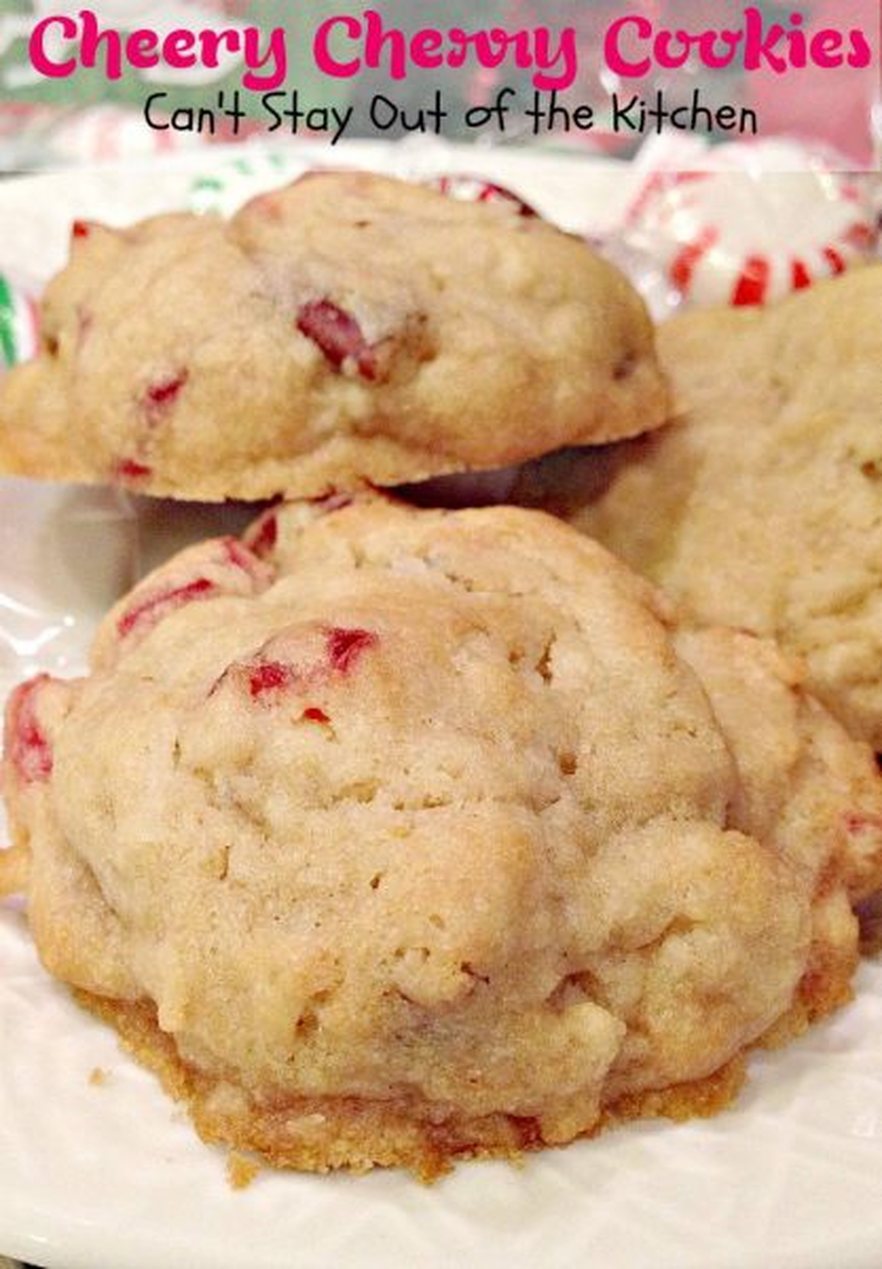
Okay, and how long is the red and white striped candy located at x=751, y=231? approximately 24 mm
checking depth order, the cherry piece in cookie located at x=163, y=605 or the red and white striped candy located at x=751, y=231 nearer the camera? the cherry piece in cookie
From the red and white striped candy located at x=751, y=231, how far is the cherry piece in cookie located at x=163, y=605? approximately 82 mm
